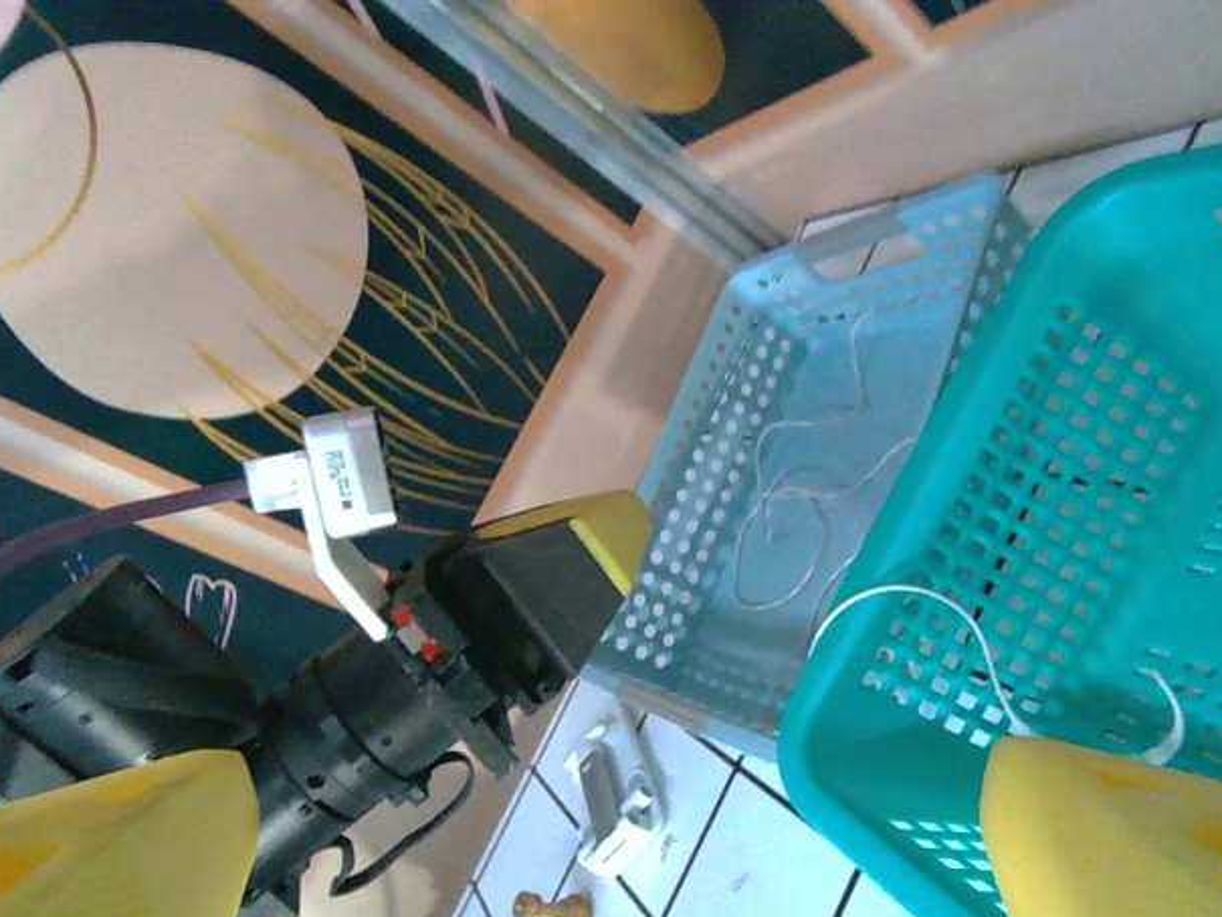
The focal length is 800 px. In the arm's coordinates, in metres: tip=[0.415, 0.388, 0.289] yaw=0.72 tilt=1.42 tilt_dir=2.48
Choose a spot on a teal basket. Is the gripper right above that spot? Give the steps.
Teal basket: at (1065, 499)
Spot straight below the gripper: below the picture
Offset right in the picture ≈ 0.025 m
Offset up in the picture ≈ 0.186 m
Picture right, in the arm's axes = (cos(yaw), sin(yaw)) = (cos(0.72), sin(0.72)) = (0.752, 0.659)
Picture up, in the arm's axes = (-sin(yaw), cos(yaw)) = (-0.659, 0.752)
Move = offset right × picture right + offset up × picture up = 0.025 × (0.752, 0.659) + 0.186 × (-0.659, 0.752) = (-0.104, 0.156) m
New position = tip + move = (0.415, 0.388) + (-0.104, 0.156) = (0.311, 0.544) m
Length of the move = √((-0.104)² + 0.156²) = 0.187 m
Lined up (within 0.02 m)? 0.187 ≥ 0.02, so no
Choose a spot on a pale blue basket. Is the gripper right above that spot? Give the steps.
Pale blue basket: at (714, 665)
Spot straight below the gripper: below the picture
Offset right in the picture ≈ -0.204 m
Offset up in the picture ≈ 0.265 m
Picture right, in the arm's axes = (cos(yaw), sin(yaw)) = (cos(0.72), sin(0.72)) = (0.752, 0.659)
Picture up, in the arm's axes = (-sin(yaw), cos(yaw)) = (-0.659, 0.752)
Move = offset right × picture right + offset up × picture up = -0.204 × (0.752, 0.659) + 0.265 × (-0.659, 0.752) = (-0.328, 0.065) m
New position = tip + move = (0.415, 0.388) + (-0.328, 0.065) = (0.087, 0.453) m
Length of the move = √((-0.328)² + 0.065²) = 0.334 m
Lined up (within 0.02 m)? 0.334 ≥ 0.02, so no
